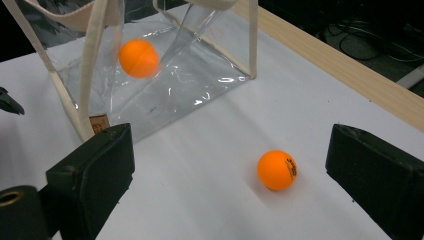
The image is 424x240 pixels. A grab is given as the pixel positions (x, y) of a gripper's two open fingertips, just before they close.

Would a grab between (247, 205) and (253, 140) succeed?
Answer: No

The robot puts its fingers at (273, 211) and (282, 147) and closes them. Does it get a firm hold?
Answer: Yes

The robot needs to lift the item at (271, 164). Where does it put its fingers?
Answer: [[248, 160], [300, 191]]

